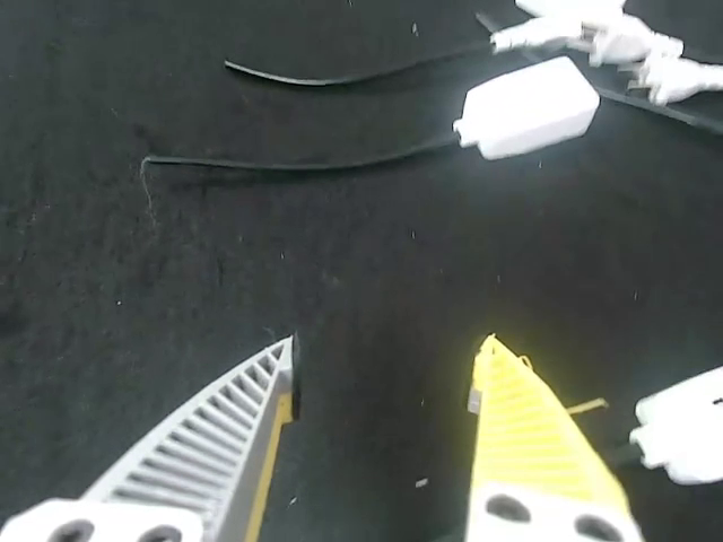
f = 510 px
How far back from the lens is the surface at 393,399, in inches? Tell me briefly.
Relative to the camera, the surface at 393,399 sits at a depth of 6.8in.
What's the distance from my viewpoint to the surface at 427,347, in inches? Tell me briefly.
The z-distance from the camera to the surface at 427,347 is 7.1in.
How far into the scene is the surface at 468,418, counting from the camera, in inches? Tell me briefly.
The surface at 468,418 sits 6.7in from the camera.
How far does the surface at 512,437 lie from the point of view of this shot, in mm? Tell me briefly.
The estimated depth of the surface at 512,437 from the camera is 86mm.
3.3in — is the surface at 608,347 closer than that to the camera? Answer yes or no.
No.
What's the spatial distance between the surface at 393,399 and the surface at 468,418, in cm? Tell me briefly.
The estimated distance from the surface at 468,418 to the surface at 393,399 is 2.5cm.
